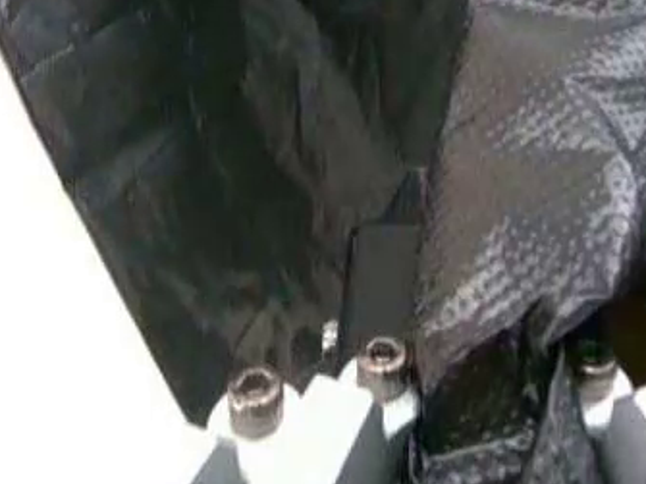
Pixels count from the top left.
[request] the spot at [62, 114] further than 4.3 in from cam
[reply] Yep.
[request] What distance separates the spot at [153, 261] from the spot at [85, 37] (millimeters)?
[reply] 63 mm.
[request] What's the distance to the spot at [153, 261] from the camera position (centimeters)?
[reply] 23.8 cm.
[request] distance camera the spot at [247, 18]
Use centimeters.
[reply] 29.3 cm.
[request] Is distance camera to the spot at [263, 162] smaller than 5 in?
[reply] Nope.
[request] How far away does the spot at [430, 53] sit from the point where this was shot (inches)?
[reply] 12.8 in.
